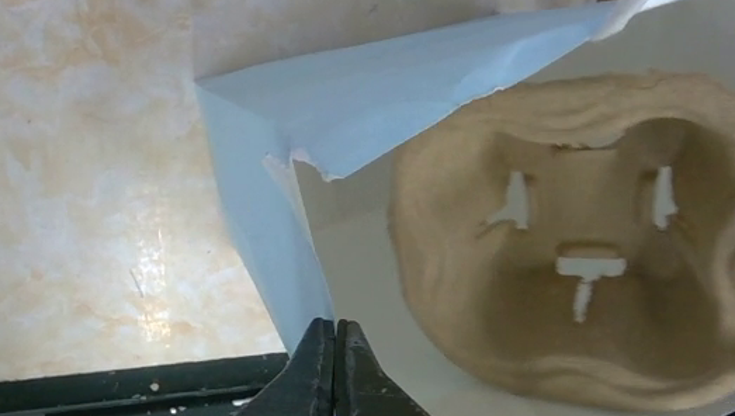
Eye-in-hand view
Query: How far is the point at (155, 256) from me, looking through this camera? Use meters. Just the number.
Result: 0.377
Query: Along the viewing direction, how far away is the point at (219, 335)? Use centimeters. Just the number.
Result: 40.4
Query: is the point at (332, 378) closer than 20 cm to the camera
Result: Yes
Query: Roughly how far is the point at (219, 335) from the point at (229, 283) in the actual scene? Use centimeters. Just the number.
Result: 3.8
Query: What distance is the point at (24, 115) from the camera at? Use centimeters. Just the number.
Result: 33.4
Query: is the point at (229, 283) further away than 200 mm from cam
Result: Yes
